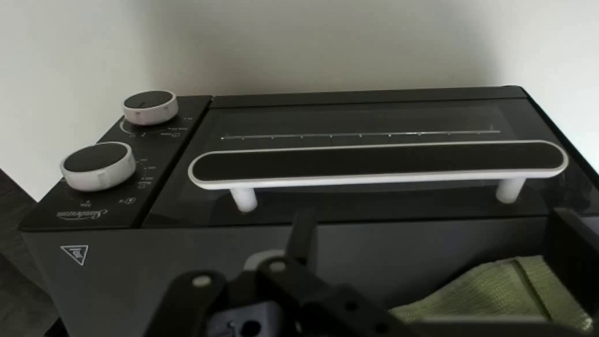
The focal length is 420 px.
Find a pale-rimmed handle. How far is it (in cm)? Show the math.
Position in the image: (380, 162)
Edge pixels: (192, 181), (565, 169)
Apparent size = √((565 - 192)² + (181 - 169)²) = 373 px
Real size ≈ 19.8 cm
Depth = focal length · real size / apparent size = 420 · 19.8 / 373 = 22.3 cm
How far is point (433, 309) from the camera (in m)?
0.26
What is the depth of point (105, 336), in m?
0.29
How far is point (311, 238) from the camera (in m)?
0.13
